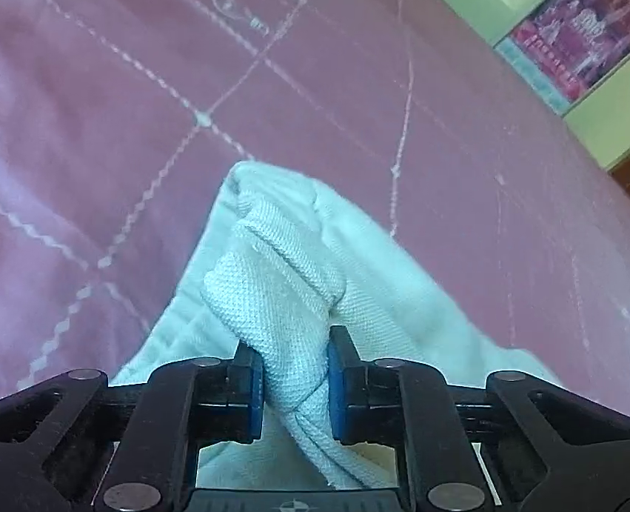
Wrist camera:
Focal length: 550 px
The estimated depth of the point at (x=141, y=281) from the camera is 9in.
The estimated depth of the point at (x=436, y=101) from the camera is 25in.
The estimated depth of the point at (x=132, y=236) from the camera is 9in.
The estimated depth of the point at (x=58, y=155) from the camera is 9in.
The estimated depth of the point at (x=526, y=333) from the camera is 18in.
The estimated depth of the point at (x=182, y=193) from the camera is 10in.
